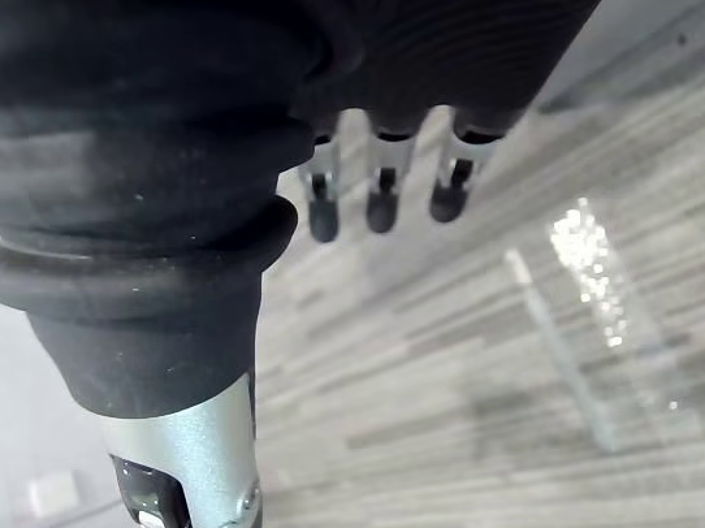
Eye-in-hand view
Query: In three-dimensional space, how far apart are the spot at <526, 487> and the spot at <4, 419> (m)? Just the number.
Result: 1.116
Query: Which has the larger distance to the camera, the spot at <515, 515> or the spot at <20, 493>?
Result: spot at <20, 493>
Query: Depth of the spot at <4, 419> from the viewer (m)? Just the number.
Result: 0.885
